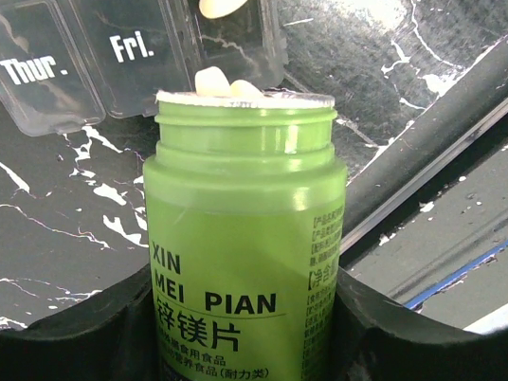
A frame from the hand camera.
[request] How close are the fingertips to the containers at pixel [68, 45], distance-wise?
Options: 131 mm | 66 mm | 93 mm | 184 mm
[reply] 93 mm
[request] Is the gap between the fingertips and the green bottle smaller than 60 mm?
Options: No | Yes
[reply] No
